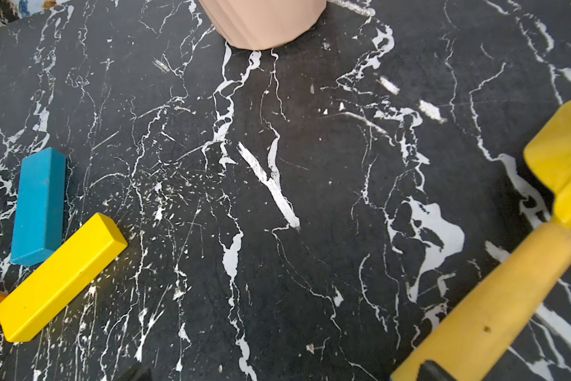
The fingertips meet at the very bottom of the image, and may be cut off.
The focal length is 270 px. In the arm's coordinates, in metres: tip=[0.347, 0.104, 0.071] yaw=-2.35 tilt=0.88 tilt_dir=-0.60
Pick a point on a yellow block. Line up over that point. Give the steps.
Yellow block: pixel (45, 293)
Where the gripper would land: (310, 363)
Offset right in the picture ≈ -0.176 m
Offset up in the picture ≈ 0.037 m
Picture right, in the arm's axes = (cos(yaw), sin(yaw)) = (cos(-2.35), sin(-2.35)) = (-0.703, -0.711)
Picture up, in the arm's axes = (-sin(yaw), cos(yaw)) = (0.711, -0.703)
Move = offset right × picture right + offset up × picture up = -0.176 × (-0.703, -0.711) + 0.037 × (0.711, -0.703) = (0.150, 0.099) m
New position = tip + move = (0.347, 0.104) + (0.150, 0.099) = (0.497, 0.203) m
Length of the move = √(0.150² + 0.099²) = 0.180 m
Lined up before moving (within 0.02 m)? 0.180 ≥ 0.02, so no
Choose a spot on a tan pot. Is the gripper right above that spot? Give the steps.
Tan pot: pixel (263, 9)
Where the gripper would land: (310, 363)
Offset right in the picture ≈ -0.022 m
Offset up in the picture ≈ 0.217 m
Picture right, in the arm's axes = (cos(yaw), sin(yaw)) = (cos(-2.35), sin(-2.35)) = (-0.703, -0.711)
Picture up, in the arm's axes = (-sin(yaw), cos(yaw)) = (0.711, -0.703)
Move = offset right × picture right + offset up × picture up = -0.022 × (-0.703, -0.711) + 0.217 × (0.711, -0.703) = (0.170, -0.137) m
New position = tip + move = (0.347, 0.104) + (0.170, -0.137) = (0.517, -0.033) m
Length of the move = √(0.170² + (-0.137)²) = 0.218 m
Lined up (within 0.02 m)? 0.218 ≥ 0.02, so no
